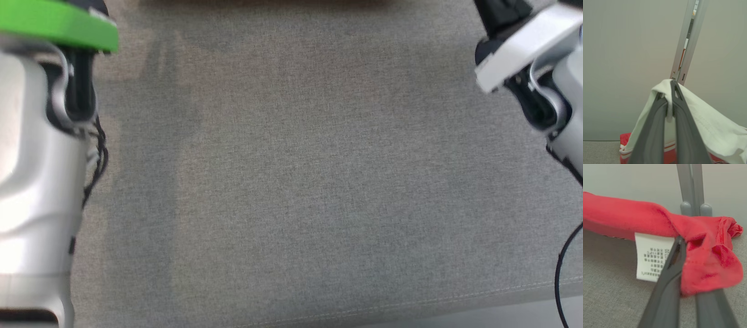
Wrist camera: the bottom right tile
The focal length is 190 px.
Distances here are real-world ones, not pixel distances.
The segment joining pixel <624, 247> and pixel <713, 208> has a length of fourteen inches.
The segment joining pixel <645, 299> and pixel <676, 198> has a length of eighteen inches.
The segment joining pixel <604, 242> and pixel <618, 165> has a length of sixteen inches.
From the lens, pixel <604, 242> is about thirteen inches away.
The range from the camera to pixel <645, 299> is nine inches.
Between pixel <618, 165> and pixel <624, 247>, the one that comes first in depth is pixel <624, 247>.
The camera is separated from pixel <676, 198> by twenty-five inches.
